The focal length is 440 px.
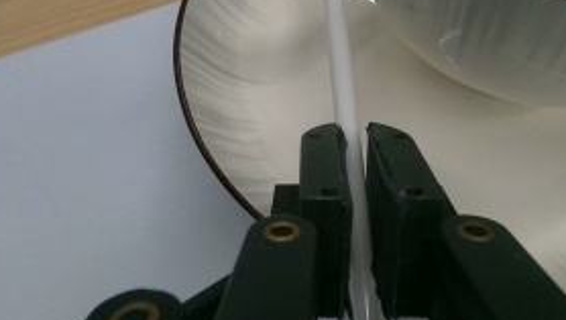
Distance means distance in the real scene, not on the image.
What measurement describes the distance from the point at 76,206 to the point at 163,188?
0.091ft

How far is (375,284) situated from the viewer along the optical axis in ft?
0.29

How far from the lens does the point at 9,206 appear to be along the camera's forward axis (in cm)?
14.7

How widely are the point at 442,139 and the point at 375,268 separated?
0.211 ft

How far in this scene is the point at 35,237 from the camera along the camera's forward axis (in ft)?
0.46

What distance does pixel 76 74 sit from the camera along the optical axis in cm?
17.3

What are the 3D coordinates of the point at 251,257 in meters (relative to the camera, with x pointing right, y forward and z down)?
(-0.004, 0.065, 0.014)

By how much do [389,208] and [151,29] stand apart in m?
0.14

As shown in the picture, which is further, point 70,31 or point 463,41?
point 70,31

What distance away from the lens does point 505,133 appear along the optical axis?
5.29 inches

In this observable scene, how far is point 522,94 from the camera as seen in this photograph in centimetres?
10.7

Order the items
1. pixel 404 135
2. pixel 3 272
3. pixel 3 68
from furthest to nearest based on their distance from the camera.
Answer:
pixel 3 68 > pixel 3 272 > pixel 404 135

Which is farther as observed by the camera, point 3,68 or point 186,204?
point 3,68

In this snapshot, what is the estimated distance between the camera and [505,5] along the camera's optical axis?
81mm

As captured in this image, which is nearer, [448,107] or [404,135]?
[404,135]

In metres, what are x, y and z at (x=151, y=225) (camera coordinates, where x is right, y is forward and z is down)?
(-0.040, 0.139, 0.020)

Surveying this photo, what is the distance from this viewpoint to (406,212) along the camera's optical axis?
74 millimetres

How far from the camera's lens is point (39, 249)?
5.44 inches

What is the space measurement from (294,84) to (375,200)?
0.07 metres

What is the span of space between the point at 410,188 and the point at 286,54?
0.299 feet

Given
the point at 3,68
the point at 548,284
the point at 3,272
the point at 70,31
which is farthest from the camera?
the point at 70,31

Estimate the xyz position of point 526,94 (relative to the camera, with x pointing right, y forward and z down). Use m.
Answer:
(0.061, 0.106, -0.016)

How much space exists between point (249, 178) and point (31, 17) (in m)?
0.17
